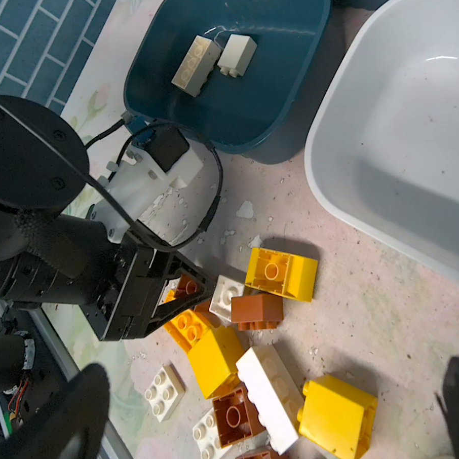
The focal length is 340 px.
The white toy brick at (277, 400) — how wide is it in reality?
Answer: 3.3 centimeters
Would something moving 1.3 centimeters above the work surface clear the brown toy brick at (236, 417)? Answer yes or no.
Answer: no
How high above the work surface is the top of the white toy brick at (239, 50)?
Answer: 2.0 centimeters
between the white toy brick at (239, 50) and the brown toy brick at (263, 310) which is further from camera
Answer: the white toy brick
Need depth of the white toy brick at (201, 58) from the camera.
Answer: 40.4 centimeters
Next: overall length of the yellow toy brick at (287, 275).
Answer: 5.6 centimeters
